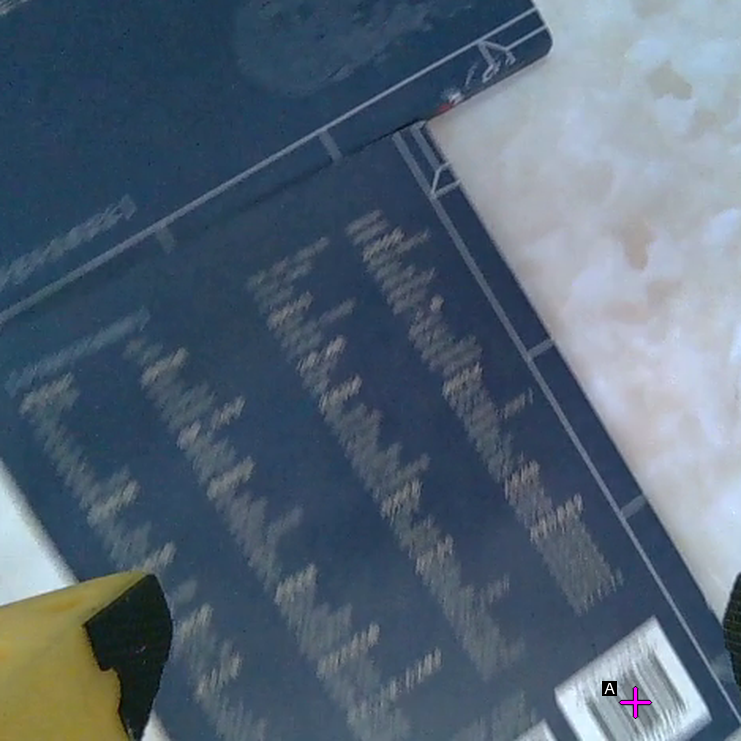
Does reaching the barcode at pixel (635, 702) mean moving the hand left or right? right
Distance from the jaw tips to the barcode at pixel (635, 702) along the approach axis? 0.039 meters
